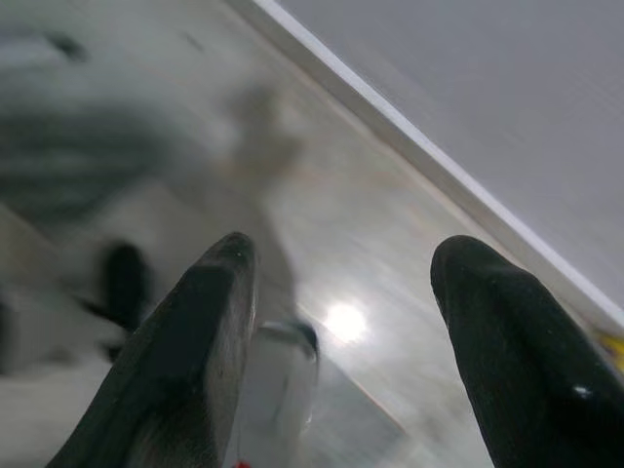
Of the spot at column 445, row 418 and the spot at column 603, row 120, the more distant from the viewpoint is the spot at column 445, row 418.
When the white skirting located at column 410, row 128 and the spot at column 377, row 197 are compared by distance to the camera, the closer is the white skirting located at column 410, row 128.
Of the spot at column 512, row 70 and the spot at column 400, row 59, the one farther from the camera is the spot at column 400, row 59.
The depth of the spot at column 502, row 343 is 65 millimeters.
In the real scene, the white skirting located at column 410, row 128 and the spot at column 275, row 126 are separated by 218 millimeters, point to point.
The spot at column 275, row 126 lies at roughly 635 millimeters from the camera.
